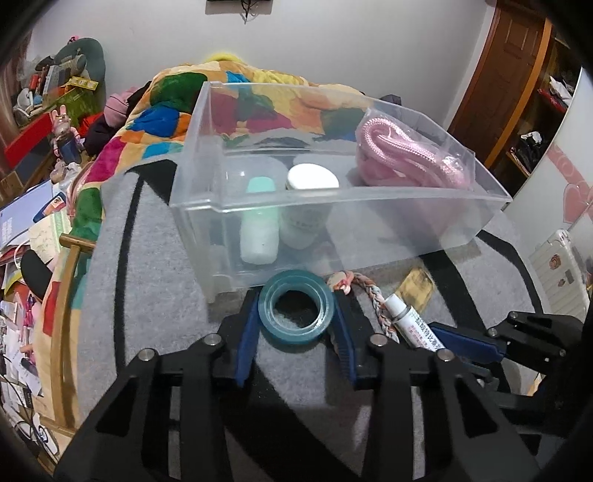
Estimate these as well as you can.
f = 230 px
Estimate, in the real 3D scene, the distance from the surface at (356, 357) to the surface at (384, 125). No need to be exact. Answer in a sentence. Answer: The segment joining the surface at (356, 357) and the surface at (384, 125) has a length of 171 millimeters.
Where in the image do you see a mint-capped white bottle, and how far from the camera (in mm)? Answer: (259, 229), 85 millimeters
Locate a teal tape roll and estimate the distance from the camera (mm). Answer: (294, 313), 127 millimeters
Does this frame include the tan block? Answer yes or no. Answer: yes
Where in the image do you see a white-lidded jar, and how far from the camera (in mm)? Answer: (310, 208), 83 millimeters
